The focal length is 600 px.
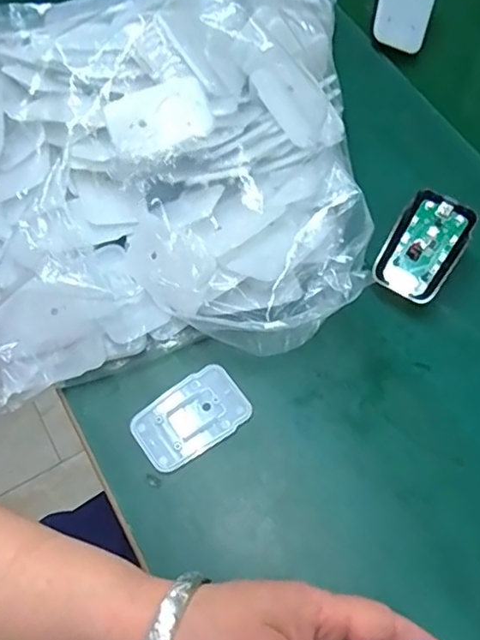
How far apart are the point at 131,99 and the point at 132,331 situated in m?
0.154

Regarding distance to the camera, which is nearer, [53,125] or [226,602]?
[226,602]

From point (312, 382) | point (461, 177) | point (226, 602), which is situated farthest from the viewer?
point (461, 177)

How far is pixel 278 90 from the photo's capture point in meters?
0.432

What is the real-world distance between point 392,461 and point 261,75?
0.919ft

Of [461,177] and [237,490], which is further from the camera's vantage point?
[461,177]

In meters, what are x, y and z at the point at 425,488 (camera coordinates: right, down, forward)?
(0.110, 0.101, 0.352)

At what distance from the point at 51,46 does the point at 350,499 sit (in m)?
0.366

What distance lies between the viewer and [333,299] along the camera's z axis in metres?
0.356

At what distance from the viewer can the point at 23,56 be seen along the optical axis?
441 millimetres

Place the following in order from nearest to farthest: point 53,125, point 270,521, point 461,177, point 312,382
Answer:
point 270,521
point 312,382
point 53,125
point 461,177

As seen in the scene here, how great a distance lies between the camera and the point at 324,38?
0.453 meters

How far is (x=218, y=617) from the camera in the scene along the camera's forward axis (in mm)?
230

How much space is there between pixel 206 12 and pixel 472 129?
857 millimetres

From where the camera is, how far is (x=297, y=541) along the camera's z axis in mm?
341

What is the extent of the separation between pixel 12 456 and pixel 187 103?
89.9cm

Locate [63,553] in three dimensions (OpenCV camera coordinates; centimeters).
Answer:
(-8.0, 10.6, 26.6)

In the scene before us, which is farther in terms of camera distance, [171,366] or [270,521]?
[171,366]

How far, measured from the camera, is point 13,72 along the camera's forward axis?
435mm

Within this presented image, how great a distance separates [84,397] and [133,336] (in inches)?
1.99

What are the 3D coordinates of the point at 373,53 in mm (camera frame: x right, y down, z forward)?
(111, -222, 515)

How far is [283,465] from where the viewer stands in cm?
36.0

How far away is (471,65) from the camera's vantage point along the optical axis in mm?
1050
